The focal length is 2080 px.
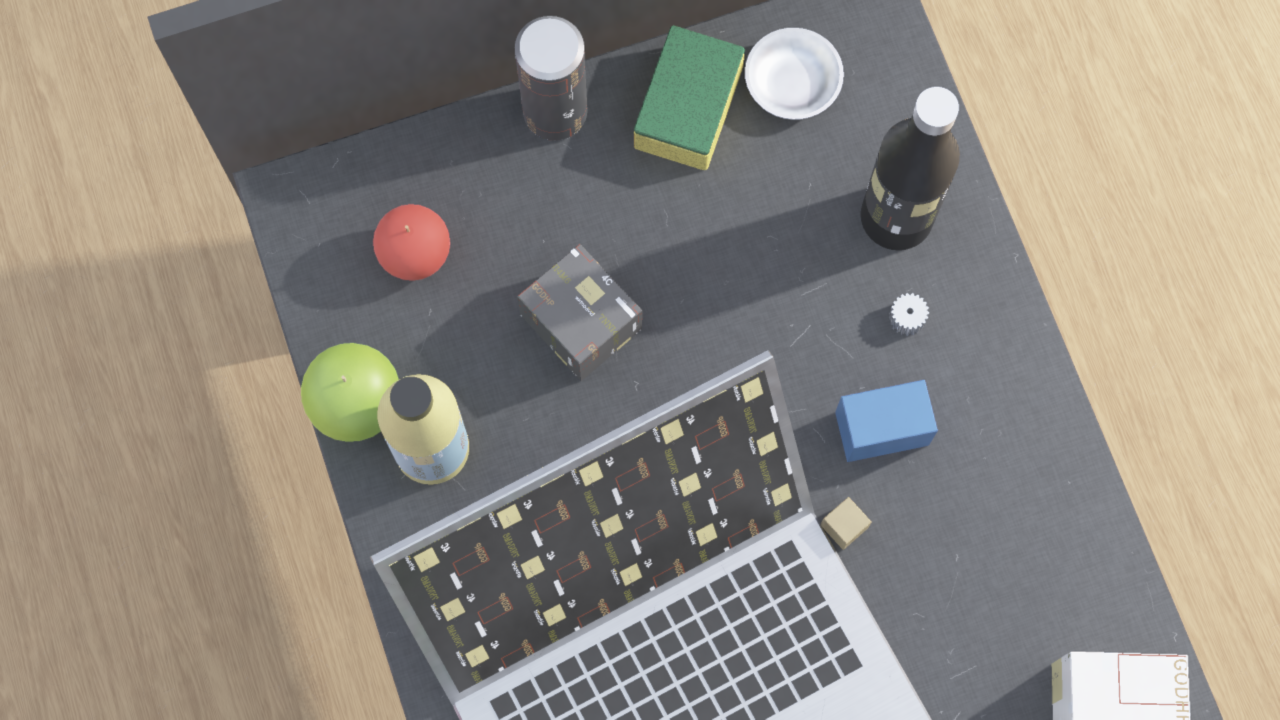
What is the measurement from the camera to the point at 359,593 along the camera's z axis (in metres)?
2.22

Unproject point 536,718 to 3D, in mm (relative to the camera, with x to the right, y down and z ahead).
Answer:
(-78, 271, 1570)

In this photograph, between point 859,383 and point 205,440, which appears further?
point 205,440

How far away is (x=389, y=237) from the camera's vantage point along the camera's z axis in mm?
1630

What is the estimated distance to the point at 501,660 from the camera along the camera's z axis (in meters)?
1.56

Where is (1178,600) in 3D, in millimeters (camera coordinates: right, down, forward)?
(577, 258, 2224)

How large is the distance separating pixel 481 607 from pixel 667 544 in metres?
0.15

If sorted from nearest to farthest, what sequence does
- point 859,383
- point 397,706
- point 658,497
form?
point 658,497 < point 859,383 < point 397,706

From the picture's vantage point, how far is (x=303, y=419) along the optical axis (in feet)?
7.46

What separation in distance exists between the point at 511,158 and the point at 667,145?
0.13 m

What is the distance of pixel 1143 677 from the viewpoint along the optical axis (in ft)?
4.99

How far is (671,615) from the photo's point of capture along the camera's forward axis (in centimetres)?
159.1

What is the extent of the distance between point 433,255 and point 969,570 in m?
0.49

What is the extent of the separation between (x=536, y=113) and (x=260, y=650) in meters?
0.81

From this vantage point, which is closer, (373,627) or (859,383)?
(859,383)

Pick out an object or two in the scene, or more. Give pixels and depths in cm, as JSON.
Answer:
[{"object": "gear", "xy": [908, 314], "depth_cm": 164.9}, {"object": "sponge", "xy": [688, 97], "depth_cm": 167.5}]

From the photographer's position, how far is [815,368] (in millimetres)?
1657

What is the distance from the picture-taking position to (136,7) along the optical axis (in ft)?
7.89
